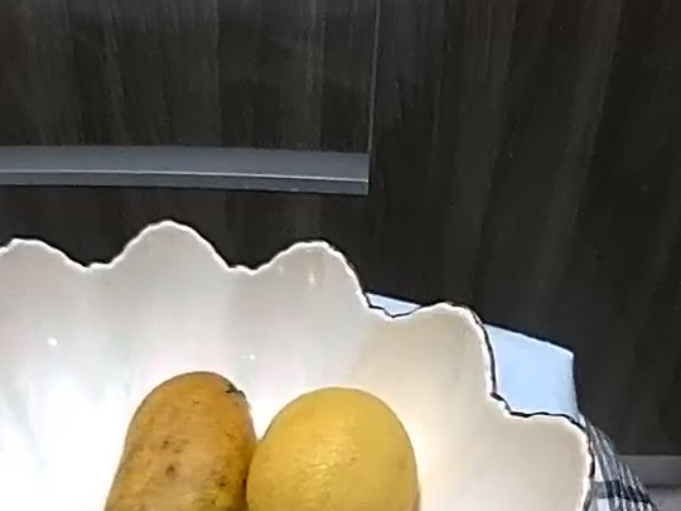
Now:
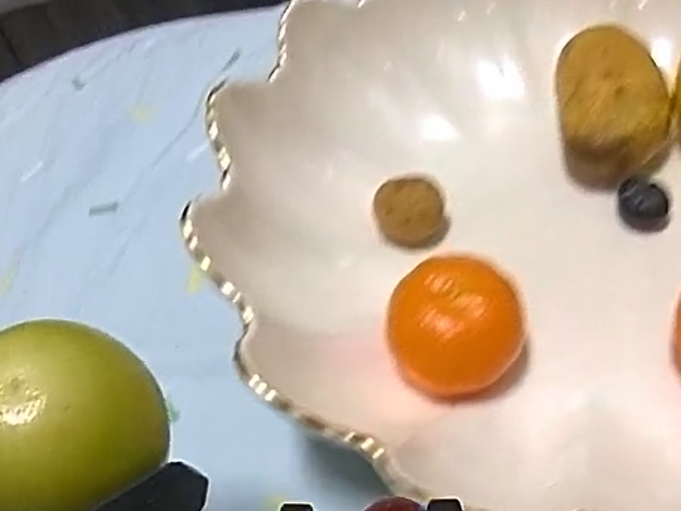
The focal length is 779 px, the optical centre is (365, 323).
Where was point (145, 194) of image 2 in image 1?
out of view
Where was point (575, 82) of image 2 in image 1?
[132, 447]
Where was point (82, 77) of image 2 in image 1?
out of view
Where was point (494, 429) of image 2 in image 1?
out of view
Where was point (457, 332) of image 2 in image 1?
out of view
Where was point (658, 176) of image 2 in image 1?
out of view
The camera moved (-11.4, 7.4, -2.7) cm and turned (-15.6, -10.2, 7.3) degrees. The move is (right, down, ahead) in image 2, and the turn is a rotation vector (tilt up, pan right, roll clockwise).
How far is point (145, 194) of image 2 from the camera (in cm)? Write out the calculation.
Match in image 1: out of view, so can't triangulate
Estimated depth ~ 34.8 cm
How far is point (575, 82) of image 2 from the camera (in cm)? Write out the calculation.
Match in image 1: (132, 447)
Lens distortion: too large to triangulate
Estimated depth ~ 29.2 cm
